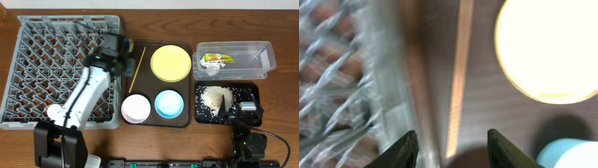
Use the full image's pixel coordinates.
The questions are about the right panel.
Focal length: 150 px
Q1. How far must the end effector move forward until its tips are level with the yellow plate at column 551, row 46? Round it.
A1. About 17 centimetres along the axis.

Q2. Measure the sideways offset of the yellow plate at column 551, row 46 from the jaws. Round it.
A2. Close to 16 centimetres right.

